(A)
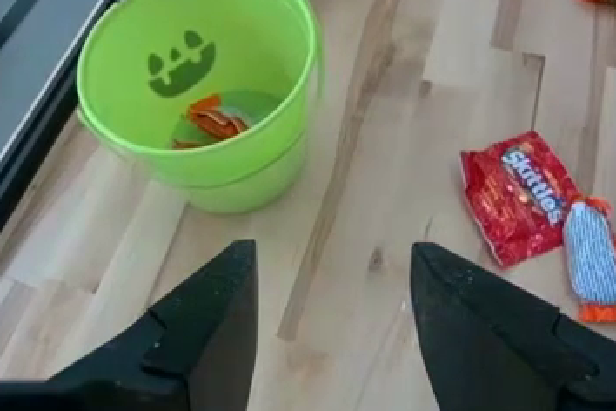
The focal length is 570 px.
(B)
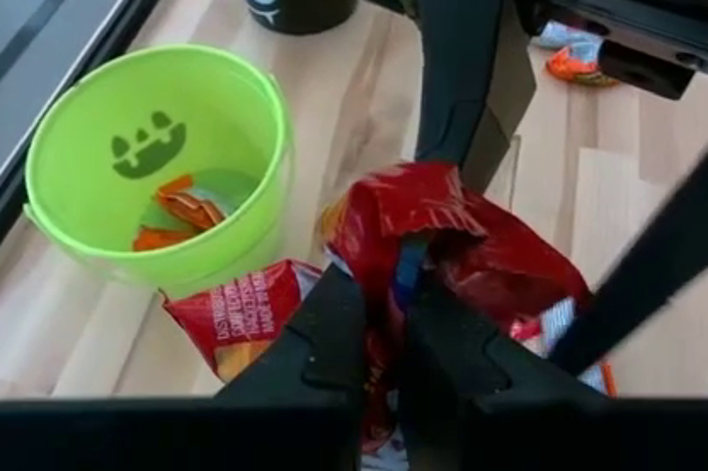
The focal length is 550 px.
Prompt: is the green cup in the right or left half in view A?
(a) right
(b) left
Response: (b) left

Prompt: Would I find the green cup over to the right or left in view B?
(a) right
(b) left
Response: (b) left

